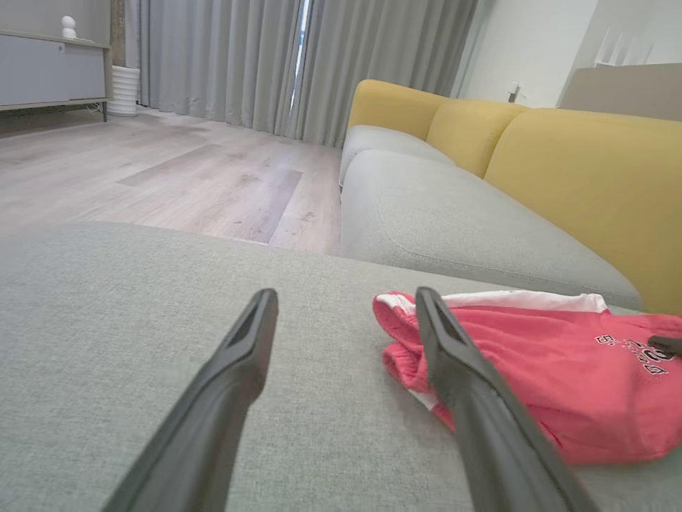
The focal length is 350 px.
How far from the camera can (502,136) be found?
5.052 feet

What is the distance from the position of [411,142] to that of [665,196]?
5.058ft

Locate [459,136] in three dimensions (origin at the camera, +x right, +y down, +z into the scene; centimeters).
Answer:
(67.6, -68.0, 200.4)

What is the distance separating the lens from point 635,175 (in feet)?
2.636

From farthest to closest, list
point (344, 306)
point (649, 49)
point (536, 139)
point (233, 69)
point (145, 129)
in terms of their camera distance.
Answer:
point (233, 69), point (145, 129), point (649, 49), point (536, 139), point (344, 306)

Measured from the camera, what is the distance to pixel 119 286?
282mm

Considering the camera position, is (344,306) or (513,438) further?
(344,306)

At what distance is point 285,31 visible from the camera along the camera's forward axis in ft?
10.542

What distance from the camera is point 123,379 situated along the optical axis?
0.199 metres

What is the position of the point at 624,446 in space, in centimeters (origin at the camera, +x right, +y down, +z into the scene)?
(17.2, 11.5, 19.6)

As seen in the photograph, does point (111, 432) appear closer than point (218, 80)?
Yes

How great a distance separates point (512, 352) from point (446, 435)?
79 millimetres

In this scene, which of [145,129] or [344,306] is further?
[145,129]

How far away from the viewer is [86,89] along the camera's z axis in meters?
2.191

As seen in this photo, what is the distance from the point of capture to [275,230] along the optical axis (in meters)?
1.391

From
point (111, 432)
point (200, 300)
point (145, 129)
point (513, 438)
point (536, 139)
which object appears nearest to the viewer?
point (513, 438)

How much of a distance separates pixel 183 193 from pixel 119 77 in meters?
1.790

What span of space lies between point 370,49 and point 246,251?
3473 millimetres

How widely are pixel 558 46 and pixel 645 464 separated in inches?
85.48

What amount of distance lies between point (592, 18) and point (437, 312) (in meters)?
2.116

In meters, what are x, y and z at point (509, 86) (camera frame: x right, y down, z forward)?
(1.068, -1.075, 2.210)

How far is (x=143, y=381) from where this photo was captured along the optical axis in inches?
7.88

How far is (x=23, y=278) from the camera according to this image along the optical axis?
27.3 cm
